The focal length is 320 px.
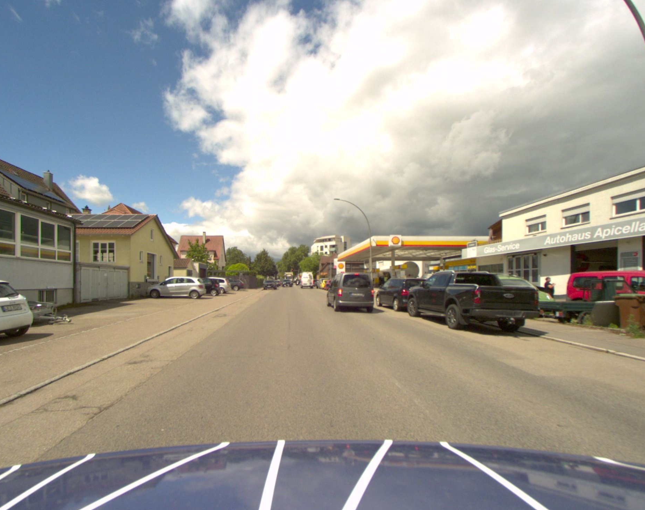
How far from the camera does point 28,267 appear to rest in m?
12.0

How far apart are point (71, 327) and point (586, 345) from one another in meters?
15.0

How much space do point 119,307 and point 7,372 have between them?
11545 mm

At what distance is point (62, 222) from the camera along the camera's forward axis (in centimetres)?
1408

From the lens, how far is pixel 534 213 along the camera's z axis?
27.0 meters

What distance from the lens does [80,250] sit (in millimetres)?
19649

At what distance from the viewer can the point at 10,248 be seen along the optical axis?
37.3 feet

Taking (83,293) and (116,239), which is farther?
(116,239)

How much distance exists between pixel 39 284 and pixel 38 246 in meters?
1.66

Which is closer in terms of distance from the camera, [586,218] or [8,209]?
[8,209]

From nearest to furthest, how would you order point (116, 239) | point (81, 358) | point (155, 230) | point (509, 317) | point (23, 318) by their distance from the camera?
point (81, 358), point (23, 318), point (509, 317), point (116, 239), point (155, 230)

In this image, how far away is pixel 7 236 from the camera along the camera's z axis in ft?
43.5

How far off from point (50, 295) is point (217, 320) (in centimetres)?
862

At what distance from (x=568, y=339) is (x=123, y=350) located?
467 inches

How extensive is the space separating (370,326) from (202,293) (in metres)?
14.8

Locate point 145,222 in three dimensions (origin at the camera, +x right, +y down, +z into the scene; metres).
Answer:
(-13.44, -2.47, 22.58)

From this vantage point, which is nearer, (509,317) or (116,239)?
(509,317)

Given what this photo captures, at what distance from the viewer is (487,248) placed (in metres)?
30.7

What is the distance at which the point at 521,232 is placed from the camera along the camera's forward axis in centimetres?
2831

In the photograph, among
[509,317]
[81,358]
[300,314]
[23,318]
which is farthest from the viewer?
[300,314]

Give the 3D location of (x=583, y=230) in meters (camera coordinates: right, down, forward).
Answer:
(15.52, -1.29, 21.71)

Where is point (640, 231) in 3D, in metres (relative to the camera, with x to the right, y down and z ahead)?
(15.93, -1.02, 18.66)

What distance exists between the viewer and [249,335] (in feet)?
29.7
